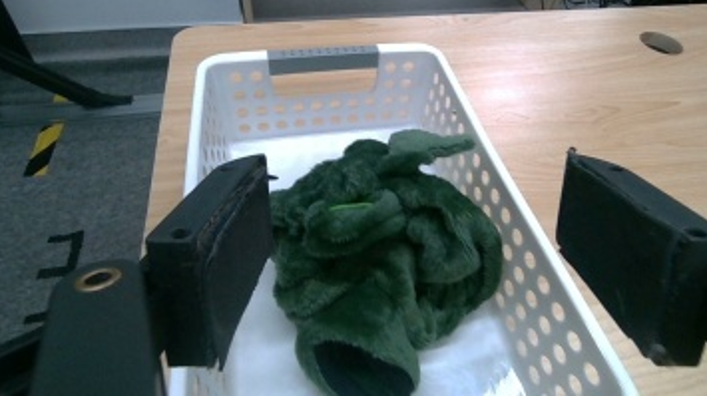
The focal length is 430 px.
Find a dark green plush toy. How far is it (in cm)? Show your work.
Pixel: (389, 253)
Endpoints: (275, 298), (496, 235)
Apparent size = √((496 - 275)² + (298 - 235)²) = 230 px
Physical size ≈ 11.9 cm
Distance = focal length × physical size / apparent size = 430 × 11.9 / 230 = 22.2 cm
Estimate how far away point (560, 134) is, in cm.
38.3
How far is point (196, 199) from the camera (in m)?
0.077
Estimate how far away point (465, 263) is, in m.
0.222
